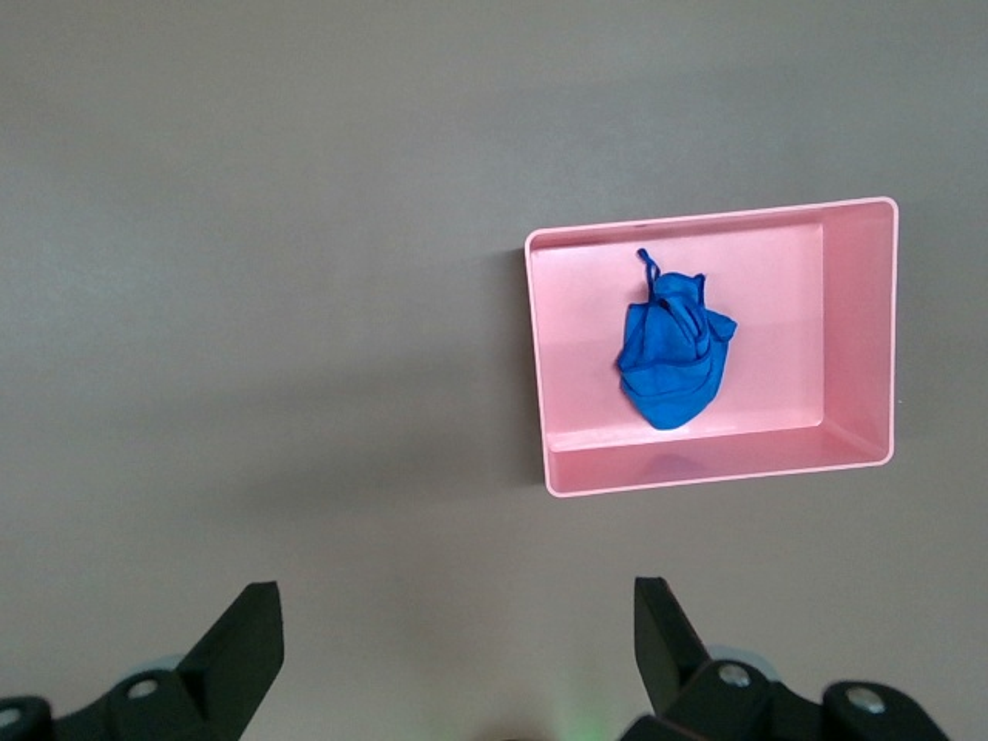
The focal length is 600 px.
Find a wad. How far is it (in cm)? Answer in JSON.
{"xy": [673, 358], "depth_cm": 60.0}
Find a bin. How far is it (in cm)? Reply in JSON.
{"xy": [709, 460], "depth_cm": 59.2}
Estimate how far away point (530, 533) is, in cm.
66.2
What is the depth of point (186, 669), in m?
0.115
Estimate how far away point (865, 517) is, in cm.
66.0
